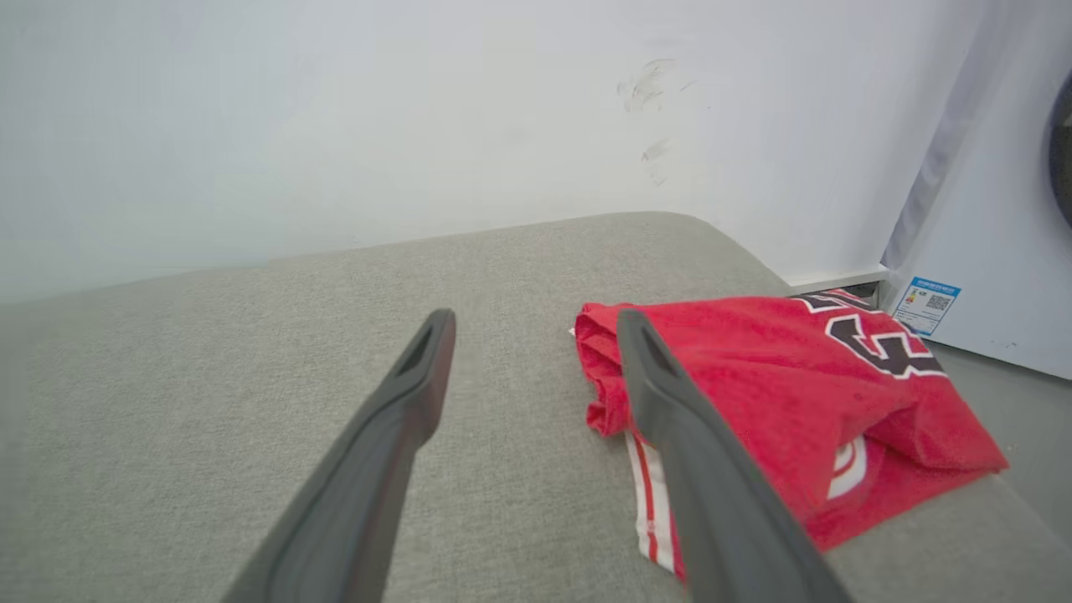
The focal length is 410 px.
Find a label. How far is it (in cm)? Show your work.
Location: (925, 305)
Endpoints: (905, 291), (945, 315)
Span in pixels = sqrt((945 - 905)^2 + (315 - 291)^2) = 47 px
Real span ≈ 8.0 cm
Depth = focal length * real span / span in pixels = 410 * 8.0 / 47 = 69.8 cm
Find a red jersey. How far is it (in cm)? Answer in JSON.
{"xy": [779, 394], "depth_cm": 18.6}
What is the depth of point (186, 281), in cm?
42.0
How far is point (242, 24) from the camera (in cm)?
46.2
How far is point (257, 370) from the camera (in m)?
0.282
